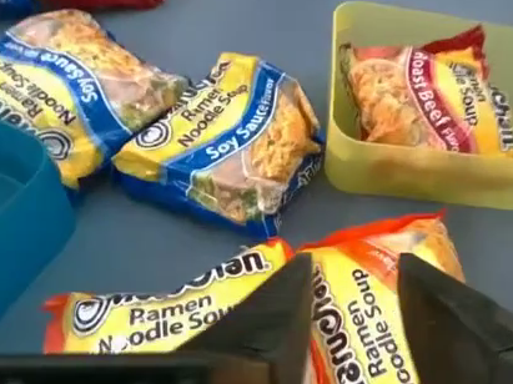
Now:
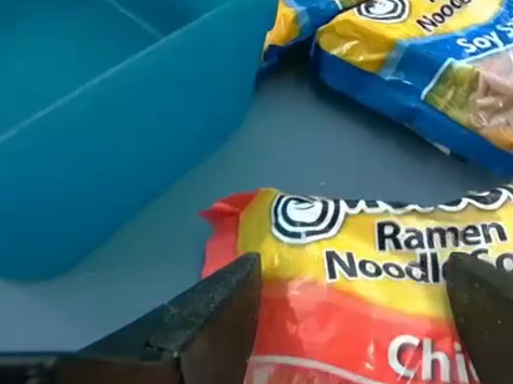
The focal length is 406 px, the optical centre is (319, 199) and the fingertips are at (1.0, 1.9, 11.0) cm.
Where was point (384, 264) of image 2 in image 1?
[132, 334]
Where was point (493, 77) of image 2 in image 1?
[220, 181]
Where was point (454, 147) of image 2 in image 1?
[216, 224]
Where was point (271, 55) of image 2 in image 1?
[84, 181]
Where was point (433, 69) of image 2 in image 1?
[187, 177]
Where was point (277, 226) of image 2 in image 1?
[74, 324]
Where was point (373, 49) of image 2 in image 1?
[149, 168]
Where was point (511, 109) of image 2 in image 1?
[238, 197]
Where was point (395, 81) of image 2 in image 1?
[170, 186]
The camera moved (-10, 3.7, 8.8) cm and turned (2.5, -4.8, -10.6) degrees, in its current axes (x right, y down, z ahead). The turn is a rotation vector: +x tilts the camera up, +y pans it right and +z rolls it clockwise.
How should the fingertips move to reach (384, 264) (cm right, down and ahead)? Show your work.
Match in image 1: (132, 334)
Lens distortion: small
With the camera's turn undone = (132, 334) rotated by (-2.5, 4.8, 10.6) degrees = (147, 316)
Shift in x = 147 − 384 = -237 px
Pixels from centre = 147 − 319 = -172 px
Depth = (focal length × move right − pixels from centre × move ahead) ÷ shift = (406 × (-10) − (-172) × 8.8) ÷ (-237) = (-4060 − (-1513.6)) ÷ (-237) = -2546.4 ÷ (-237) = 10.7 cm
Right of the camera = (x − centre x) × depth ÷ focal length = (384 − 319) × 10.7 ÷ 406 = 1.7 cm
Down from the camera = (y − centre y) × depth ÷ focal length = (264 − 199) × 10.7 ÷ 406 = 1.7 cm
From the fingertips = (right, down, depth) − fingertips = (1.7, 1.7, 10.7) − (1.0, 1.9, 11.0) = (0.7, -0.2, -0.3) cm
Between the fingers? yes
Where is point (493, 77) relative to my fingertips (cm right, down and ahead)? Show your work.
Match in image 1: (220, 181)
Lens distortion: small
With the camera's turn undone = (220, 181) rotated by (-2.5, 4.8, 10.6) degrees = (259, 184)
Shift in x = 259 − 493 = -234 px
Pixels from centre = 259 − 319 = -60 px
Depth = (focal length × move right − pixels from centre × move ahead) ÷ shift = (406 × (-10) − (-60) × 8.8) ÷ (-234) = (-4060 − (-528)) ÷ (-234) = -3532 ÷ (-234) = 15.1 cm
Right of the camera = (x − centre x) × depth ÷ focal length = (493 − 319) × 15.1 ÷ 406 = 6.5 cm
Down from the camera = (y − centre y) × depth ÷ focal length = (77 − 199) × 15.1 ÷ 406 = -4.5 cm
From the fingertips = (right, down, depth) − fingertips = (6.5, -4.5, 15.1) − (1.0, 1.9, 11.0) = (5.5, -6.4, 4.1) cm
Between the fingers? no
